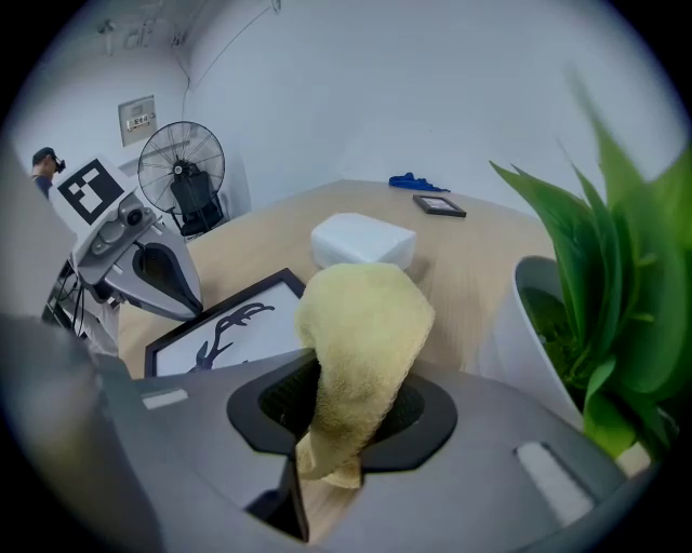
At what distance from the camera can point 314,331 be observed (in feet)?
0.310

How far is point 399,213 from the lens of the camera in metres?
0.391

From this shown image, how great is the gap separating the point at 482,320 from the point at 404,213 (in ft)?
1.040

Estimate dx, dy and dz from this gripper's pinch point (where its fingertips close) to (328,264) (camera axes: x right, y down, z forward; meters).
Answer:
(-0.016, -0.061, 0.092)

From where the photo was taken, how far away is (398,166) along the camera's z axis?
688mm

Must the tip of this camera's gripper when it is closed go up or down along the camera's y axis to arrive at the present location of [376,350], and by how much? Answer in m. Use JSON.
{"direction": "up", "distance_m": 0.018}

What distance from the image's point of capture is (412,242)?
186mm

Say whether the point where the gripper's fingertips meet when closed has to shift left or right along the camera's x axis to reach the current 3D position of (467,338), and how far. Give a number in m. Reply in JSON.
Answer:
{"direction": "right", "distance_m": 0.124}

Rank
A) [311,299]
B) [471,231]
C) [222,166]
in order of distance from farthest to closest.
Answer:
[222,166] > [471,231] > [311,299]

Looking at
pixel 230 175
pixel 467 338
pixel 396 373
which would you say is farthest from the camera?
pixel 230 175

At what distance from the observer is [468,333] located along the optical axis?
13.5cm

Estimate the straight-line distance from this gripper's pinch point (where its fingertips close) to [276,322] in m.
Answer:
0.073

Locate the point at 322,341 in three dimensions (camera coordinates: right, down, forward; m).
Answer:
(-0.013, 0.039, 0.084)

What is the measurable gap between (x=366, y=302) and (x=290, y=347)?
0.278ft

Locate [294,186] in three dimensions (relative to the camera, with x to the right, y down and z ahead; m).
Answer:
(-0.372, -0.603, 1.066)

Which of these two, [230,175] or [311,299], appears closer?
[311,299]

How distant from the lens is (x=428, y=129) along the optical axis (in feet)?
1.711

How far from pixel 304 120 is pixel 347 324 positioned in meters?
1.151

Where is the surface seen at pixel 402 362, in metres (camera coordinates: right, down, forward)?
(0.024, 0.039, 0.062)

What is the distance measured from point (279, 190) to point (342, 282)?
134.7 centimetres

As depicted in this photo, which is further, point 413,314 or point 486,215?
point 486,215

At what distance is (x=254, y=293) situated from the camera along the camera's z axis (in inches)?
6.71

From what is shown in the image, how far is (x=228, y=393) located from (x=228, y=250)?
1.013ft

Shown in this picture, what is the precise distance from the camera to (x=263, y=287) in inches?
6.97

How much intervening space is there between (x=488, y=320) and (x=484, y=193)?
72.3 cm

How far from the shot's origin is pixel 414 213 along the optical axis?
15.38 inches

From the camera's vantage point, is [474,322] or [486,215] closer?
[474,322]
